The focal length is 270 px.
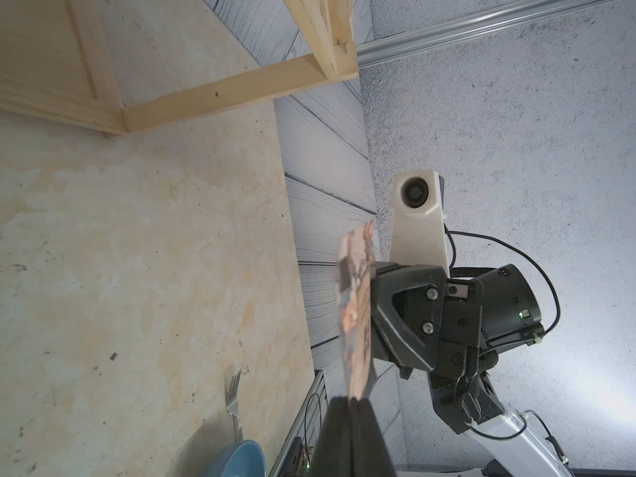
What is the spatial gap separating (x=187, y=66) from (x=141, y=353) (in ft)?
1.083

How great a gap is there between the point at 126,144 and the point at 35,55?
3.23 inches

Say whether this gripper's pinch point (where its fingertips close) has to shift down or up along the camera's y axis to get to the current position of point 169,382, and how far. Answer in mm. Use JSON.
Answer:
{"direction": "down", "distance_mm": 84}

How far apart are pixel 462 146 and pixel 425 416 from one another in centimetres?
66.5

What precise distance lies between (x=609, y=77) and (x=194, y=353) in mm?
879

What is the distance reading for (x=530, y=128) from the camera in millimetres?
559

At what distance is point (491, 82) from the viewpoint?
575 millimetres

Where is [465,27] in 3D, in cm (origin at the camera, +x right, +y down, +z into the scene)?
(31.2, -41.4, 55.6)

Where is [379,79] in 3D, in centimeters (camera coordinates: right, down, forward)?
(14.9, -35.0, 63.8)

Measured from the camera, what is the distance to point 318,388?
2.286 feet

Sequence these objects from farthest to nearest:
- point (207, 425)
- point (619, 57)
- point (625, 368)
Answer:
point (625, 368) > point (619, 57) > point (207, 425)

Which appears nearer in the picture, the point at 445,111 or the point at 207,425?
the point at 207,425

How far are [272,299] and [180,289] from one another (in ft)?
0.753

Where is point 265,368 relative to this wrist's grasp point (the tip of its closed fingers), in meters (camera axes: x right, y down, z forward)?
(-0.099, 0.160, 0.376)

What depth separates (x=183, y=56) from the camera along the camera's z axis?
14.56 inches

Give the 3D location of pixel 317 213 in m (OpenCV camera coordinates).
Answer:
(0.003, -0.057, 0.682)

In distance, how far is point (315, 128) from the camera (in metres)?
0.672

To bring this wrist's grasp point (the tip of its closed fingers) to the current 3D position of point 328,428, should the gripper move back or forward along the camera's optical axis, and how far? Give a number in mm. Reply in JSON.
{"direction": "back", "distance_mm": 21}

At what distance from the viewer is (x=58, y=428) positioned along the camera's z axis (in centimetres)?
19.5

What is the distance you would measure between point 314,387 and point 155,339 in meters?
0.506

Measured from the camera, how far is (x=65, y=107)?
0.690 feet

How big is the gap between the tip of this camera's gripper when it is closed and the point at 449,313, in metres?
0.117

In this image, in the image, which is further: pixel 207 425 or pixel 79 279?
pixel 207 425

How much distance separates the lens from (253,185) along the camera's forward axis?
50.7 cm

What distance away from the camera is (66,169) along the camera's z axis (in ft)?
0.744

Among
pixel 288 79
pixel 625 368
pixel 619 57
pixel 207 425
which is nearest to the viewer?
pixel 288 79

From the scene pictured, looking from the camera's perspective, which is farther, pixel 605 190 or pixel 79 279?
pixel 605 190
